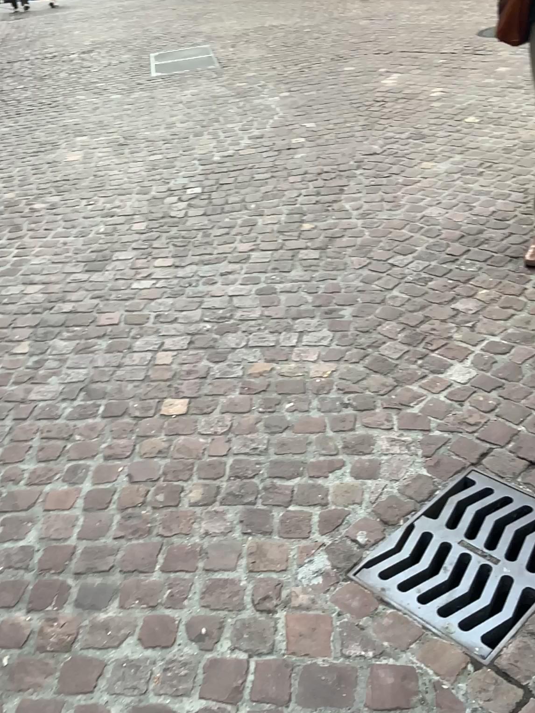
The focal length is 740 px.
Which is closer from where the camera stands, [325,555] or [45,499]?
[325,555]

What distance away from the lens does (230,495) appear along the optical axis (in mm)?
2095

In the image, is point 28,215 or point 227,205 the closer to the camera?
point 227,205

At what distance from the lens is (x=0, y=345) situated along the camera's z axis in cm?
302

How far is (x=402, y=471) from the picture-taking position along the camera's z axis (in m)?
2.13

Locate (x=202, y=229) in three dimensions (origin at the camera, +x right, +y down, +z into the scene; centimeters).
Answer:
(-33, -65, 384)

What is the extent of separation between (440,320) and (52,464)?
1.48 meters

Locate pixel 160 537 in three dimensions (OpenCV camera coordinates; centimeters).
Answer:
(-28, 48, 198)

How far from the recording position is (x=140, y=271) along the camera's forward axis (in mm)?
3480

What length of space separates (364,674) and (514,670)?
0.31 metres

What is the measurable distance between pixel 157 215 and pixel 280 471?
231 centimetres

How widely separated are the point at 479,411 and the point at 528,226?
1444 mm

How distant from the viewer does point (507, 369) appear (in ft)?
8.12

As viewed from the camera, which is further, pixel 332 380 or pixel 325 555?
pixel 332 380

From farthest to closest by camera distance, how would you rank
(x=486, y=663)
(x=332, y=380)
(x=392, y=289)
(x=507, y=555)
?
(x=392, y=289)
(x=332, y=380)
(x=507, y=555)
(x=486, y=663)

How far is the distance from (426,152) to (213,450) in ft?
9.35

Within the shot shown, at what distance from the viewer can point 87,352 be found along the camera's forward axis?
2886 millimetres

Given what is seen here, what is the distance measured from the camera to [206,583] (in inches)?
71.8

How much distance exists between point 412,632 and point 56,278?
250 cm

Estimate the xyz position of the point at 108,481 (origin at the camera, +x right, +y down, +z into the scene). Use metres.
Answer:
(-0.47, 0.37, 2.20)

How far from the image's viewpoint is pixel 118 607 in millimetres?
1781

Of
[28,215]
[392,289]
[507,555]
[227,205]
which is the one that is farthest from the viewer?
[28,215]

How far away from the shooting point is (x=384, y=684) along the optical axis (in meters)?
1.53
